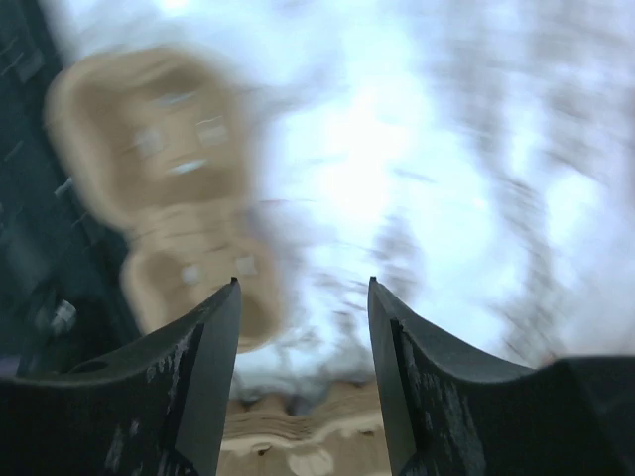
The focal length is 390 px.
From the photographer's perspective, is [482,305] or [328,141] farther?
[482,305]

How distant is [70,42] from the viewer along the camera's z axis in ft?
0.76

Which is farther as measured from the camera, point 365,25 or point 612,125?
point 612,125

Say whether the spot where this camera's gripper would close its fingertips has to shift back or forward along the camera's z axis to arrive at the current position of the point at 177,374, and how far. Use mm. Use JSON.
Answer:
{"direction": "back", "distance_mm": 68}

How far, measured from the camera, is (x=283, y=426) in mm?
326

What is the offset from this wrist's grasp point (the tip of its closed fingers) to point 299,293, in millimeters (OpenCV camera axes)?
(-11, 25, 177)

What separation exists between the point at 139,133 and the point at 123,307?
0.15 metres

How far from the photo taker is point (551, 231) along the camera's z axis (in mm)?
307

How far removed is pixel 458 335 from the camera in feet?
1.17

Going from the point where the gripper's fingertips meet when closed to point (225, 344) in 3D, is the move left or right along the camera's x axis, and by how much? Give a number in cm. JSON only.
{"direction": "left", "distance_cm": 2.4}

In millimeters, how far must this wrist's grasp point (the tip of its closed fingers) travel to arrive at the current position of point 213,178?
139

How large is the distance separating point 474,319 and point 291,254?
177 mm

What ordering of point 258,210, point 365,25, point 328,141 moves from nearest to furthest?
point 365,25, point 328,141, point 258,210

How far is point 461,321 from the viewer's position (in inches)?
13.72

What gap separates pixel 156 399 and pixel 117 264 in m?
0.27

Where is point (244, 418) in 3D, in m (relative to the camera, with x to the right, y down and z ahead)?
(-0.065, 0.153, 0.330)

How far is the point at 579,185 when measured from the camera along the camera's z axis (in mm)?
289

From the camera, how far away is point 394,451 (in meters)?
0.10

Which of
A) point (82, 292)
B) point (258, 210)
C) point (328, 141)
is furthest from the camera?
point (82, 292)

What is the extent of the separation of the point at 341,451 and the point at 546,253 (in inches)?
10.10

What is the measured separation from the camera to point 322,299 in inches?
13.00

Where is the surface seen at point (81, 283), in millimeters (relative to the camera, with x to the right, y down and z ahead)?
(-193, 35, 313)

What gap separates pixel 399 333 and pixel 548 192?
256 mm

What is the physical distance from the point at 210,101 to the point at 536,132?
22.1 centimetres

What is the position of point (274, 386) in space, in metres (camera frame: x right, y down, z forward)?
(-0.045, 0.142, 0.378)

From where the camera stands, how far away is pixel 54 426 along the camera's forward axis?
4.9 cm

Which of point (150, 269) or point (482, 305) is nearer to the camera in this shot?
point (150, 269)
